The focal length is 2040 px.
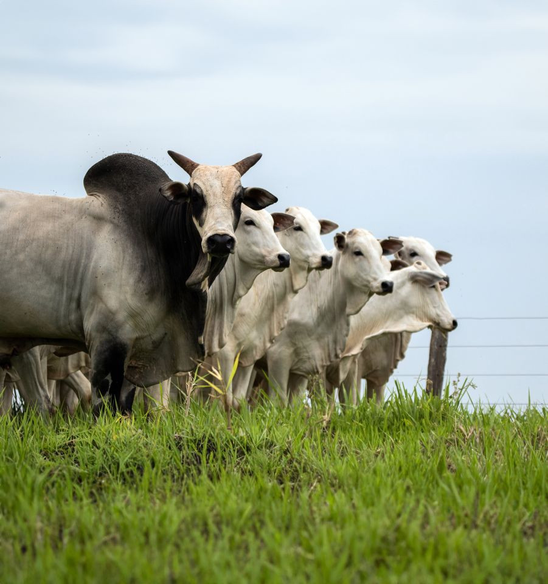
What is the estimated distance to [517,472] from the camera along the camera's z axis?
10984 millimetres

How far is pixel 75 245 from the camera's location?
13.8 meters

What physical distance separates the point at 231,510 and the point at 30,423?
3.57 metres

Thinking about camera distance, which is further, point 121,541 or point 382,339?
point 382,339

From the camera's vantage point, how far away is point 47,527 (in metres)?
8.80

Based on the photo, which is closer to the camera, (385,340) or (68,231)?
(68,231)

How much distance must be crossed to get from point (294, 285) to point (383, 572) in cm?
1113

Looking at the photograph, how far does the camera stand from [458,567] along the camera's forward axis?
807 cm

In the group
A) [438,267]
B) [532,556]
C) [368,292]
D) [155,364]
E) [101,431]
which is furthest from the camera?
[438,267]

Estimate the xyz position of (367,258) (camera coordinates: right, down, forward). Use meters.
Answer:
(0.91, -0.32, 19.81)

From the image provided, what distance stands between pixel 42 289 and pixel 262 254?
2.69 metres

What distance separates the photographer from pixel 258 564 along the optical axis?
7762mm

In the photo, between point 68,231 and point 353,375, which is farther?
point 353,375

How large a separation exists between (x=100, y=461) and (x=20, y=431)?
1.83 meters

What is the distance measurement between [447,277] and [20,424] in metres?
9.76

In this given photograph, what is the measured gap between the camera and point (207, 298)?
46.1 ft

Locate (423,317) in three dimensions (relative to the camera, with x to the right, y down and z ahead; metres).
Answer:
(1.57, 0.27, 21.44)

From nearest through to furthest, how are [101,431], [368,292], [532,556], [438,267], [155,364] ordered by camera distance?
1. [532,556]
2. [101,431]
3. [155,364]
4. [368,292]
5. [438,267]

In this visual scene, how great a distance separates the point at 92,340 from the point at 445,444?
265 cm

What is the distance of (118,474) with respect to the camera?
10.6 m

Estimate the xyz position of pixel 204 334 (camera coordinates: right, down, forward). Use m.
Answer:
(-0.53, 0.32, 15.48)

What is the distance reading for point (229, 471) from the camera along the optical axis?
10.8 m

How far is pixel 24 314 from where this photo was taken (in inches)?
542
